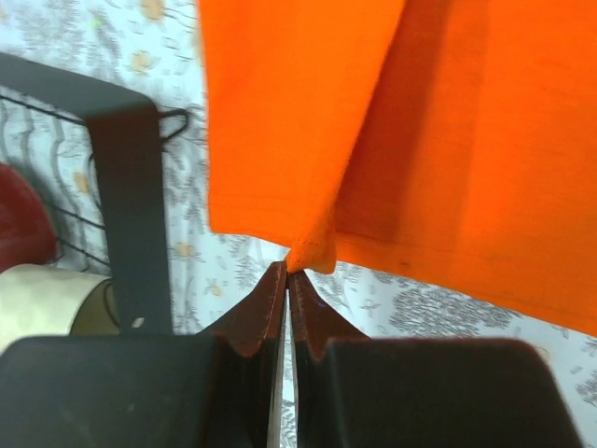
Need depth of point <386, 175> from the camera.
0.191 m
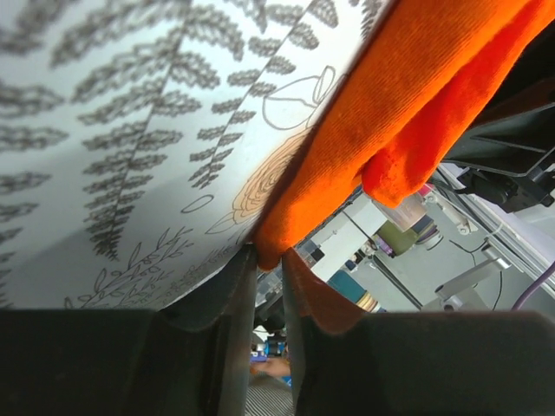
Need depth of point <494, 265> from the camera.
0.822 m
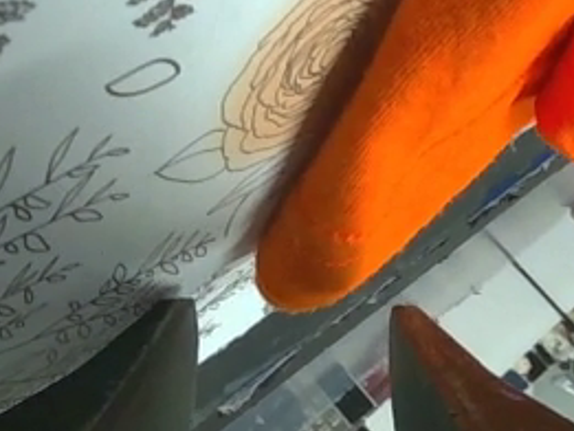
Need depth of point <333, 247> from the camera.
0.139 m
